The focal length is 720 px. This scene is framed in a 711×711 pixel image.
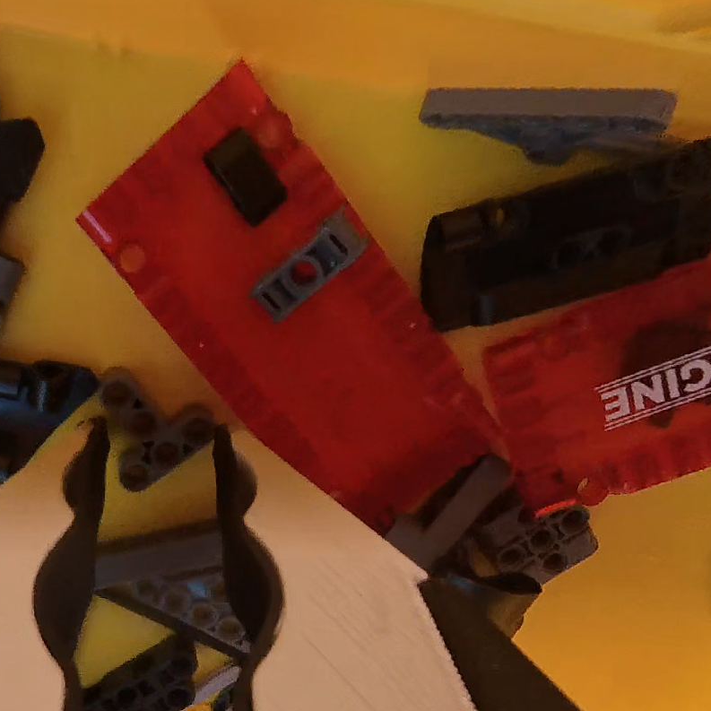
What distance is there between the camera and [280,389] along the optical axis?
0.15 meters

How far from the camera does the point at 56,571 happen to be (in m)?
0.09

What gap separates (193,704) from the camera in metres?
0.16

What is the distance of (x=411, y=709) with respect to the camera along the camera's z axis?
7.5 cm

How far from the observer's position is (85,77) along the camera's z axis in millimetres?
131

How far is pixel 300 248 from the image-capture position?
0.14 metres
